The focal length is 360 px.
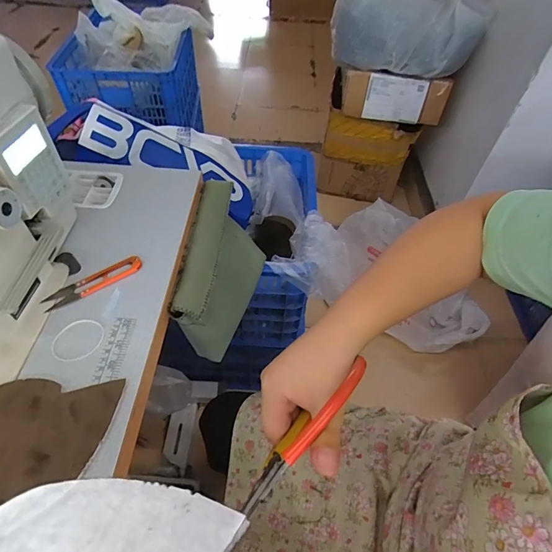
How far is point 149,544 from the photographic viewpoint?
20.6cm

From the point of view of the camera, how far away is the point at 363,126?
1471 mm

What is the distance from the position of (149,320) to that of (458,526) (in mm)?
348

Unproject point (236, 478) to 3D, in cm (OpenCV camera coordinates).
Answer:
(-6.1, 31.3, 56.4)

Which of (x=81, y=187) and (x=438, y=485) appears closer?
(x=438, y=485)

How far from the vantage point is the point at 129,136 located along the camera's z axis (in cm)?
67.0

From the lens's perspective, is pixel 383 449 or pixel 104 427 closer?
pixel 104 427

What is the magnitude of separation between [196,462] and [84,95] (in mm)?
1211

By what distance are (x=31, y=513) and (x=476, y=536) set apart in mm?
277

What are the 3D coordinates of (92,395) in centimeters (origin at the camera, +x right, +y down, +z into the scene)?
(-18.1, 11.7, 35.9)

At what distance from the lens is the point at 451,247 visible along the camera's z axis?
0.345m

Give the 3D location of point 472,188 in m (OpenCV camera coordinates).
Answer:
(0.684, -0.303, 1.267)

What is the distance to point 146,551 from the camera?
0.667 ft

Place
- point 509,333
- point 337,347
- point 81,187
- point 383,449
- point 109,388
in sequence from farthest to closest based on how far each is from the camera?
point 509,333
point 81,187
point 383,449
point 109,388
point 337,347

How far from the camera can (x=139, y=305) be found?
43.5 cm

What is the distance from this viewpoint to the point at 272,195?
0.864 meters

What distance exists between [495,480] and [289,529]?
342 millimetres

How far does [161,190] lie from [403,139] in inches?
48.97

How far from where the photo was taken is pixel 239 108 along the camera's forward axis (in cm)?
223.5

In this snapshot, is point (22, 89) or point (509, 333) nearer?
point (22, 89)

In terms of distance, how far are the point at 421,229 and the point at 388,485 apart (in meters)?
0.336

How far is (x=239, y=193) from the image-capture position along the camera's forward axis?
0.764 m

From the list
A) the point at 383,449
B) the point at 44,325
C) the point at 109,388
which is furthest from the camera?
the point at 383,449
